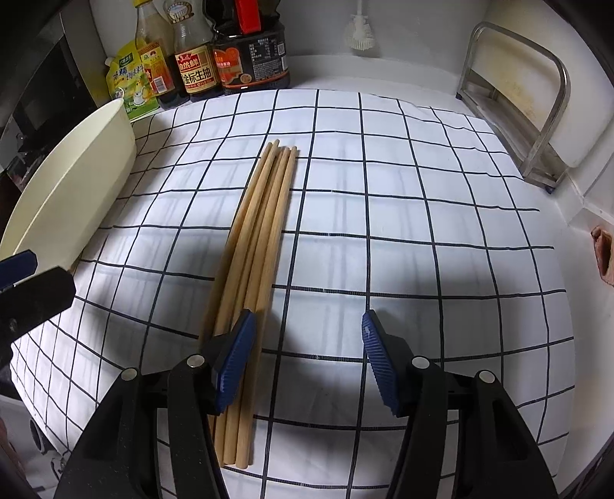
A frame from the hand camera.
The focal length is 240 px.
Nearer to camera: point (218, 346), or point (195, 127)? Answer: point (218, 346)
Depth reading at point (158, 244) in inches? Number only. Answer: 6.3
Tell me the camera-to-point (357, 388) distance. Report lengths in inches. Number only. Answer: 4.4
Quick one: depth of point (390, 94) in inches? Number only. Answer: 10.2
